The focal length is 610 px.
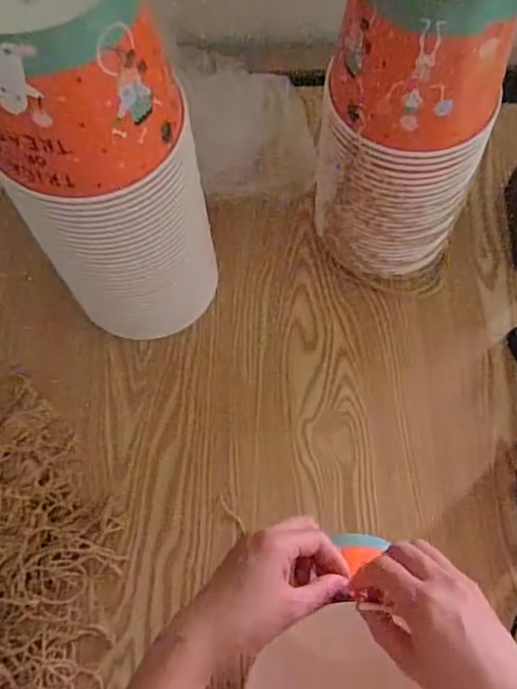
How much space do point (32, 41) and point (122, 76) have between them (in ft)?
0.201

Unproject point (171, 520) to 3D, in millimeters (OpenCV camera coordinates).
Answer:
(-87, 179, 612)

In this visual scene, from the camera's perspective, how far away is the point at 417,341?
694 millimetres

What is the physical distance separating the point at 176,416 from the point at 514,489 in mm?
368

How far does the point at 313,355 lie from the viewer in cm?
68.7

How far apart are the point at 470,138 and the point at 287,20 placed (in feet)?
1.065

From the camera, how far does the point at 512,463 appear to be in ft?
2.036

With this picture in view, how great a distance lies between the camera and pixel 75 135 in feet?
1.416

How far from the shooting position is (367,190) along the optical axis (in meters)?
0.587

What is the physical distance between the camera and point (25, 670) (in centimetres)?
55.3

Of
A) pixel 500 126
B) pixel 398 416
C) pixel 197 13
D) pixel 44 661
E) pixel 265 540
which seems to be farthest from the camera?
pixel 500 126

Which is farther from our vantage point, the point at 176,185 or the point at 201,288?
the point at 201,288

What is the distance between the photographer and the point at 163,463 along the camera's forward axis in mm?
640

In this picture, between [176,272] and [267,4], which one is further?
[267,4]

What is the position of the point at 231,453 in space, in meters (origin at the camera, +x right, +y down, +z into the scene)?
(-0.028, 0.117, 0.640)

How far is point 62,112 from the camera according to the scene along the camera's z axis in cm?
41.4

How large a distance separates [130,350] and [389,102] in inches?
14.95

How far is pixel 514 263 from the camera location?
0.725m

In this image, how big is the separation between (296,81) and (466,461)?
0.499 m

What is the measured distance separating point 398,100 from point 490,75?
0.077 meters

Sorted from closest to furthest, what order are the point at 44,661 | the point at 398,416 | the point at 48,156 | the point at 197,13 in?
1. the point at 48,156
2. the point at 44,661
3. the point at 398,416
4. the point at 197,13

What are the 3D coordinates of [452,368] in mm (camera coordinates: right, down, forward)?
(222, 28, 677)

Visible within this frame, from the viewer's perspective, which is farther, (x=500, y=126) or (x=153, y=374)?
(x=500, y=126)
